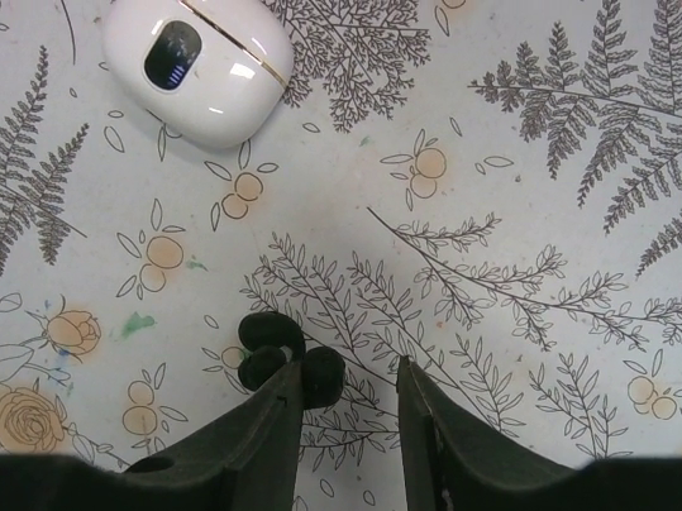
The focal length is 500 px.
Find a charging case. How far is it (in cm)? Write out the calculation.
Location: (206, 63)
Edge pixels: (113, 74), (290, 74)
Size in the image = 290 - 113 = 177 px
Real size ~ 5.2 cm
Distance from the camera = focal length * real size / size in the image = 500 * 5.2 / 177 = 14.7 cm
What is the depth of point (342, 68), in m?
0.160
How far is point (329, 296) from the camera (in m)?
0.170
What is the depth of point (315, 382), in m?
0.150
